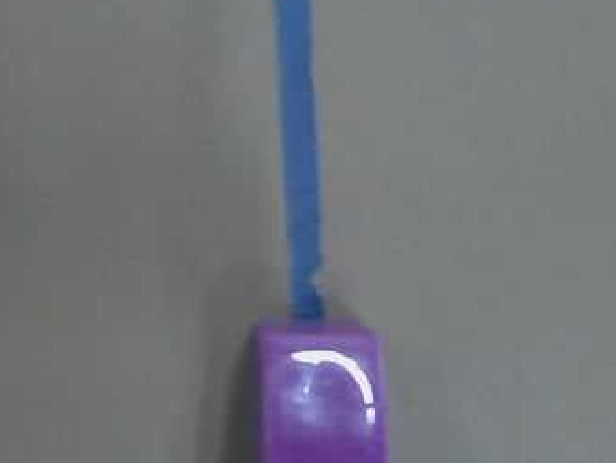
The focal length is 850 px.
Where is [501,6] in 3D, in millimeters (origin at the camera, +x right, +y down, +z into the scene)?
(53, -62, 237)

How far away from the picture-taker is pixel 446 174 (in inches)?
9.40

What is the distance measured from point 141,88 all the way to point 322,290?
0.073 metres

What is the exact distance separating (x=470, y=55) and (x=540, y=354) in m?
0.087

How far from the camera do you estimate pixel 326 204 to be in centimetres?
23.4

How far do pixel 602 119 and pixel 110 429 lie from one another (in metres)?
0.162

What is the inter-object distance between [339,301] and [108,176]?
71 mm

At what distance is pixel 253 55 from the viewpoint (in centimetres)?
22.8

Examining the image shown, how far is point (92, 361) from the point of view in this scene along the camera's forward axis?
227mm

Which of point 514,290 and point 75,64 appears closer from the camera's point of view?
point 75,64

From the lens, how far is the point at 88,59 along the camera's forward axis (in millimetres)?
221

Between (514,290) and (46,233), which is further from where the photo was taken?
(514,290)

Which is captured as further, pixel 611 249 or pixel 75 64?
pixel 611 249

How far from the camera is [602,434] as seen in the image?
0.252 m

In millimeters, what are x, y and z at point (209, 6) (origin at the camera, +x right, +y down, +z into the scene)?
(-26, -59, 225)

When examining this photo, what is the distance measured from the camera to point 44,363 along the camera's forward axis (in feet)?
0.740

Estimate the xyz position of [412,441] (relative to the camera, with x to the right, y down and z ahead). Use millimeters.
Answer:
(30, 60, 244)

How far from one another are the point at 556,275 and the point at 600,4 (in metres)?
0.077

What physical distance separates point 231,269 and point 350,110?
5.4cm

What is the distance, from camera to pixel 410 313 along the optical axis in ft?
0.789

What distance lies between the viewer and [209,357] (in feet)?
0.762
